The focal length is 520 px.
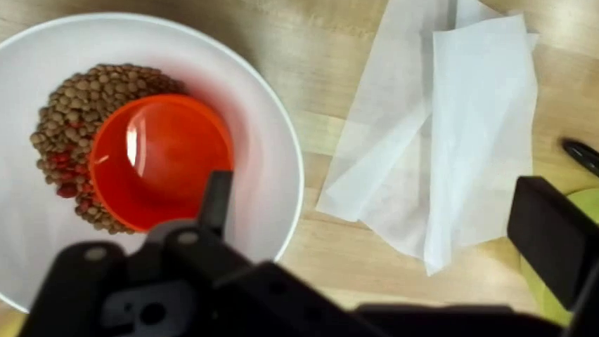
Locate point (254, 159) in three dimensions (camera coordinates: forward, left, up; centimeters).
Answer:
(29.9, 2.6, 0.5)

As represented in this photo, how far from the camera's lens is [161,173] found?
30.7 centimetres

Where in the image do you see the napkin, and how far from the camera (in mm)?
[481,133], 343 mm

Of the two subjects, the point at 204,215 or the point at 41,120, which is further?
the point at 41,120

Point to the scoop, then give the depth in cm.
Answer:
(162, 157), 30.4 cm

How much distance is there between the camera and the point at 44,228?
0.936 ft

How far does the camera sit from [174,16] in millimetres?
285

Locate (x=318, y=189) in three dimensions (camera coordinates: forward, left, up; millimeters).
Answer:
(354, -12, -14)

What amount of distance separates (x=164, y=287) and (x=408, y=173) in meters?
0.269

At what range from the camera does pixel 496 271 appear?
1.363 ft

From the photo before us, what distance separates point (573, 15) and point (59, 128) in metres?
0.320

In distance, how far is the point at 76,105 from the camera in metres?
0.278

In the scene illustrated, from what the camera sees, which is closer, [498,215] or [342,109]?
[342,109]

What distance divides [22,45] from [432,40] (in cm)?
22.7

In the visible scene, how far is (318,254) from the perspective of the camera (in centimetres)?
37.7

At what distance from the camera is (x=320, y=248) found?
0.376 meters

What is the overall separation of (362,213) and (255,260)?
0.338ft

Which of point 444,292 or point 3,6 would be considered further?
point 444,292

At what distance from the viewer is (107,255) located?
106mm
